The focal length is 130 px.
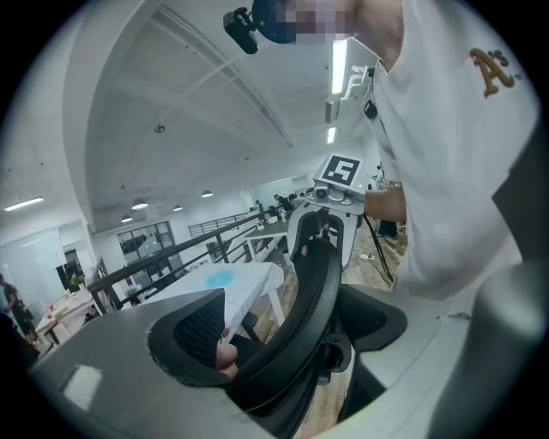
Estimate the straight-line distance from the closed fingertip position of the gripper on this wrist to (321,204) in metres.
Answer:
0.138

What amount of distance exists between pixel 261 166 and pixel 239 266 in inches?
213.55

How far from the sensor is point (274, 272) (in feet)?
3.400

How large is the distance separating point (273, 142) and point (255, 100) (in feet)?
8.348

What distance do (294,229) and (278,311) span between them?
1264 mm

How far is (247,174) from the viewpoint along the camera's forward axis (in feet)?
18.994

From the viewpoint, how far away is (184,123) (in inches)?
92.12

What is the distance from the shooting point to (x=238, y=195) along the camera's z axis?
6.163 meters

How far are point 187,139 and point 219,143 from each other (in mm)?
1070

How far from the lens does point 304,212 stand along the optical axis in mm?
206

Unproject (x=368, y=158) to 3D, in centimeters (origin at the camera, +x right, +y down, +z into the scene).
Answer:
(369.9, -252.0, 429.1)

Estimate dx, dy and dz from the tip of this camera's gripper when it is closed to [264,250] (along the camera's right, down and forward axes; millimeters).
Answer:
(-310, 725, 3167)

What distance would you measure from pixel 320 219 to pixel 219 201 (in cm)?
685.1

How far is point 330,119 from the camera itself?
2.487 metres

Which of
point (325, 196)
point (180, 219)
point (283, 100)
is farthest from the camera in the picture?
point (180, 219)

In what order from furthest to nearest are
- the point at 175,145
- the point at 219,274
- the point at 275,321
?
the point at 175,145 > the point at 275,321 > the point at 219,274

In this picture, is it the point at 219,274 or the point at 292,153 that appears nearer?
the point at 219,274

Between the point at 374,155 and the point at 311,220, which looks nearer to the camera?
the point at 311,220

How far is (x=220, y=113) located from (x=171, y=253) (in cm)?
323.4

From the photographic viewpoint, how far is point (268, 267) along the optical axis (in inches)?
38.98

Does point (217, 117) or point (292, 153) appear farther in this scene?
point (292, 153)

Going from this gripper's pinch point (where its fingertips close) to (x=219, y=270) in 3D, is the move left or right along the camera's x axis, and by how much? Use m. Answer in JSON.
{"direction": "left", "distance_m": 0.532}

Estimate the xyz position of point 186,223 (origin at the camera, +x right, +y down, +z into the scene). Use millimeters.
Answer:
(-5249, 160, 6715)

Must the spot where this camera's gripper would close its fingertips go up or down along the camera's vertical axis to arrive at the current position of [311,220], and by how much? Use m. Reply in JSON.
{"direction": "up", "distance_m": 0.053}

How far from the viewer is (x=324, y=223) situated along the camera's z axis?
8.85 inches

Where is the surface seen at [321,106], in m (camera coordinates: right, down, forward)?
(1.225, -3.124, 2.773)

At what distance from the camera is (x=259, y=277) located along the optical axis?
0.879 metres
